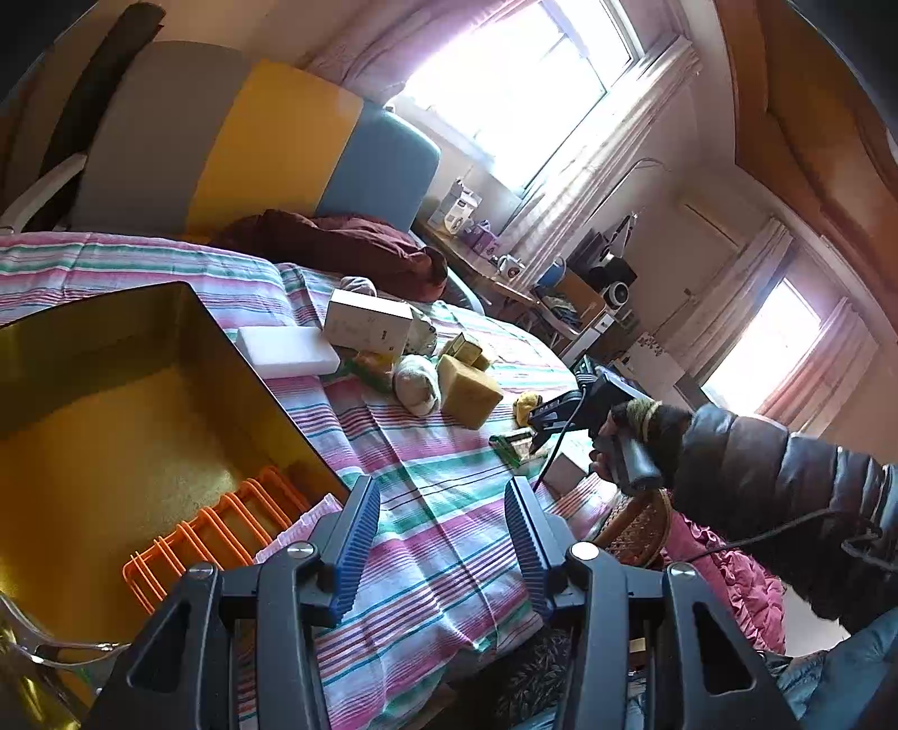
If the arm picks up the furry white toy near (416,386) and sets it down on the white foam block near (275,351), is its sideways motion in the image leftward?

yes

Suppose the image is mirrored so that its top and bottom trade places. Is the orange plastic rack near (247,518) then on the left or right side?

left

After a 180-degree roll of the camera about its lens axis, is the tan sponge block near (469,393) pictured to the left or right of the white foam block near (275,351)?

left

